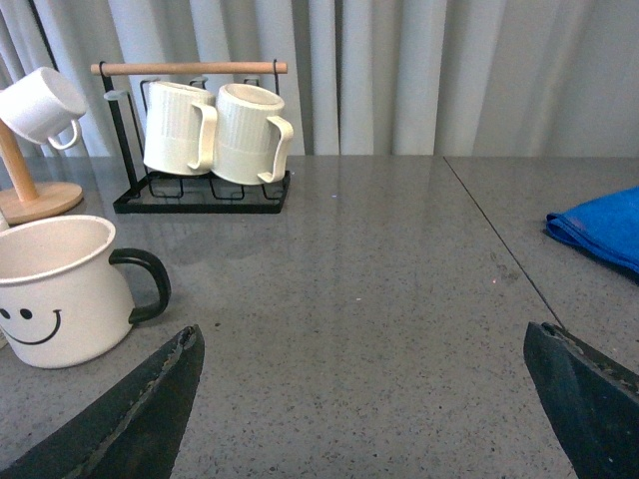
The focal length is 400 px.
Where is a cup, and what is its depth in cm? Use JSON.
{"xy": [60, 289], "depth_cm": 25.7}
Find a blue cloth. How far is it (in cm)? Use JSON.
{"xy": [599, 230], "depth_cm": 41.9}
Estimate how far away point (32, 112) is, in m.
0.458
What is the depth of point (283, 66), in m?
0.471
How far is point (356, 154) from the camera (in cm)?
72.0
